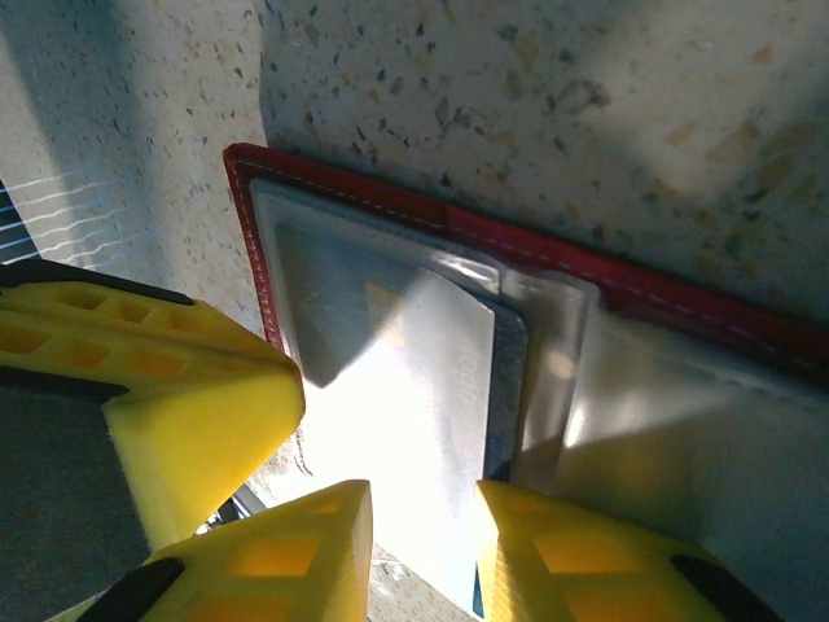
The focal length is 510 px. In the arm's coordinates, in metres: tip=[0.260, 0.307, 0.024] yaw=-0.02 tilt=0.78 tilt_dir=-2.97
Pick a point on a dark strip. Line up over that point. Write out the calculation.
Dark strip: pixel (508, 389)
Going straight down, the gripper lands at: (453, 477)
Error right in the image ≈ 0.009 m
Error up in the image ≈ 0.028 m
Image right, in the arm's axes = (cos(yaw), sin(yaw)) = (cos(-0.02), sin(-0.02)) = (1.000, -0.020)
Image up, in the arm's axes = (-sin(yaw), cos(yaw)) = (0.020, 1.000)
Move = error right × image right + error up × image up = 0.009 × (1.000, -0.020) + 0.028 × (0.020, 1.000) = (0.010, 0.028) m
Target = tip + move = (0.260, 0.307) + (0.010, 0.028) = (0.270, 0.335) m
Distance to move = √(0.010² + 0.028²) = 0.030 m
Lined up before moving (within 0.02 m)? 0.030 ≥ 0.02, so no
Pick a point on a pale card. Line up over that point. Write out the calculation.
Pale card: pixel (402, 389)
Going straight down, the gripper lands at: (453, 477)
Error right in the image ≈ -0.013 m
Error up in the image ≈ 0.015 m
Image right, in the arm's axes = (cos(yaw), sin(yaw)) = (cos(-0.02), sin(-0.02)) = (1.000, -0.020)
Image up, in the arm's axes = (-sin(yaw), cos(yaw)) = (0.020, 1.000)
Move = error right × image right + error up × image up = -0.013 × (1.000, -0.020) + 0.015 × (0.020, 1.000) = (-0.013, 0.015) m
Target = tip + move = (0.260, 0.307) + (-0.013, 0.015) = (0.247, 0.322) m
Distance to move = √((-0.013)² + 0.015²) = 0.01985 m
Lined up before moving (within 0.02 m)? 0.01985 < 0.02, so yes
